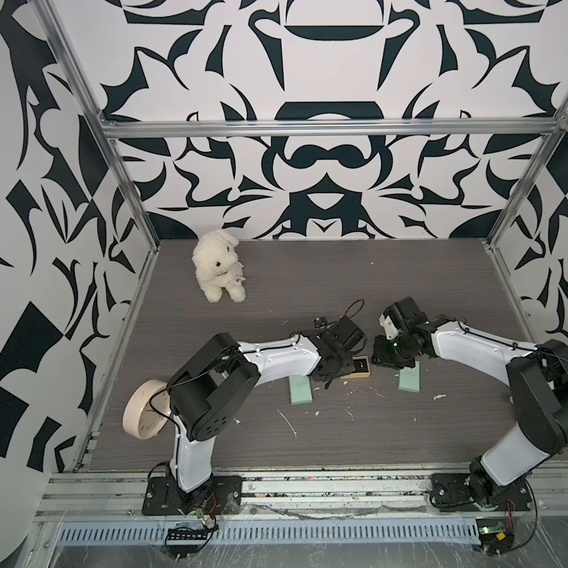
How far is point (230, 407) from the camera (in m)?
0.483
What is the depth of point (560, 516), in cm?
73.6
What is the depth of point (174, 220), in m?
1.202
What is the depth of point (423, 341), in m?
0.687
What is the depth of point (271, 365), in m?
0.544
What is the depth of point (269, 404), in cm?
88.8
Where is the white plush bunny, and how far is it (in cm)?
(217, 268), 94.5 cm
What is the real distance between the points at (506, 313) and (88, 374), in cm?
117.8
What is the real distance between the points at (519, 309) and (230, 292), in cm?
88.6
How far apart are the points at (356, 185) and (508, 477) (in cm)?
82.3
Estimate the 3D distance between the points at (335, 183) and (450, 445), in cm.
77.2
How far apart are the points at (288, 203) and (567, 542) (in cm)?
105.8
